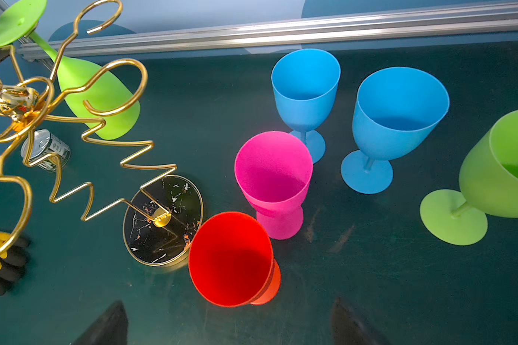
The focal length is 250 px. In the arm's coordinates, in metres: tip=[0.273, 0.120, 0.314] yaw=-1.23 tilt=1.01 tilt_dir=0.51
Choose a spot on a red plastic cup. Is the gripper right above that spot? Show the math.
Red plastic cup: pixel (227, 260)
Going straight down, the gripper lands at: (277, 320)
Offset right in the picture ≈ -0.046 m
Offset up in the picture ≈ 0.059 m
Picture right, in the arm's axes = (cos(yaw), sin(yaw)) = (cos(-1.23), sin(-1.23)) = (0.334, -0.942)
Picture up, in the arm's axes = (-sin(yaw), cos(yaw)) = (0.942, 0.334)
Move = offset right × picture right + offset up × picture up = -0.046 × (0.334, -0.942) + 0.059 × (0.942, 0.334) = (0.040, 0.063) m
New position = tip + move = (0.273, 0.120) + (0.040, 0.063) = (0.313, 0.183) m
Length of the move = √(0.040² + 0.063²) = 0.075 m
Lined up (within 0.02 m)? 0.075 ≥ 0.02, so no
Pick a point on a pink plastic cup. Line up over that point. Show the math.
Pink plastic cup: pixel (274, 161)
Going straight down, the gripper lands at: (277, 320)
Offset right in the picture ≈ 0.024 m
Offset up in the picture ≈ 0.164 m
Picture right, in the arm's axes = (cos(yaw), sin(yaw)) = (cos(-1.23), sin(-1.23)) = (0.334, -0.942)
Picture up, in the arm's axes = (-sin(yaw), cos(yaw)) = (0.942, 0.334)
Move = offset right × picture right + offset up × picture up = 0.024 × (0.334, -0.942) + 0.164 × (0.942, 0.334) = (0.163, 0.032) m
New position = tip + move = (0.273, 0.120) + (0.163, 0.032) = (0.436, 0.152) m
Length of the move = √(0.163² + 0.032²) = 0.166 m
Lined up before moving (within 0.02 m)? 0.166 ≥ 0.02, so no
